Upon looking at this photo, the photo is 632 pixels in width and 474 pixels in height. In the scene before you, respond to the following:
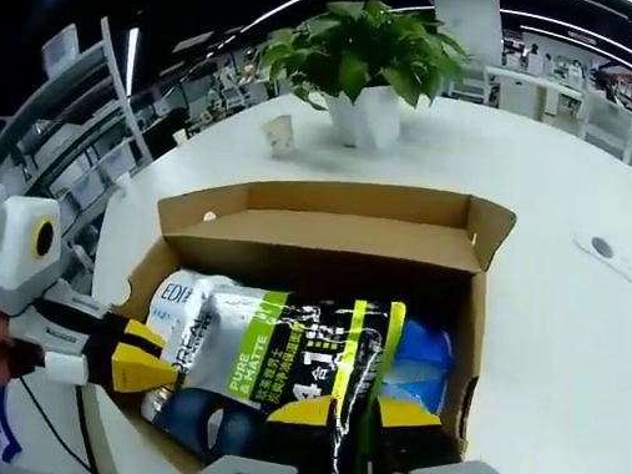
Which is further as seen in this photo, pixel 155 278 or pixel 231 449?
pixel 155 278

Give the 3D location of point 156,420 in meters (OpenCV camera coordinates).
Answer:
(-0.110, 0.110, 0.116)

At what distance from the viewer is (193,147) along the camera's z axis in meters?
1.000

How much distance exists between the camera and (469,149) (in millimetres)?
432

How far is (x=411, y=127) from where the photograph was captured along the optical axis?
22.06 inches

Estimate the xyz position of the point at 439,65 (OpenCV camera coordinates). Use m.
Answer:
(0.194, -0.309, 0.350)

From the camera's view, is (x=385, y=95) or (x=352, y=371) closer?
(x=352, y=371)

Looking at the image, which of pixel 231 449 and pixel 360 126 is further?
pixel 360 126

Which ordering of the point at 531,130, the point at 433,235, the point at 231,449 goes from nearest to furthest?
the point at 231,449, the point at 433,235, the point at 531,130

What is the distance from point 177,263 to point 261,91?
5.208 meters

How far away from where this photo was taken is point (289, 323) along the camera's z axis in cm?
15.3

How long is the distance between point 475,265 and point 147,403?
230mm

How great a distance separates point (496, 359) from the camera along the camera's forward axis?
0.503 ft

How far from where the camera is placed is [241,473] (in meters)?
0.045

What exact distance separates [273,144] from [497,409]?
591 mm

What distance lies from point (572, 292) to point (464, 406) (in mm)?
213

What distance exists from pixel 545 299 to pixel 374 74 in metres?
0.410

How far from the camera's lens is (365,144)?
49.5 cm

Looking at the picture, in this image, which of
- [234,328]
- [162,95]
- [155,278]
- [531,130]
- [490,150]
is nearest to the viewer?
[234,328]

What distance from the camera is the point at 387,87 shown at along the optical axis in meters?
0.413

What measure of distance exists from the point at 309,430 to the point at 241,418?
0.225 feet

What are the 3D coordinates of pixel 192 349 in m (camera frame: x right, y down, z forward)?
(-0.086, 0.072, 0.153)

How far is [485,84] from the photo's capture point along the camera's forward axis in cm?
207.0
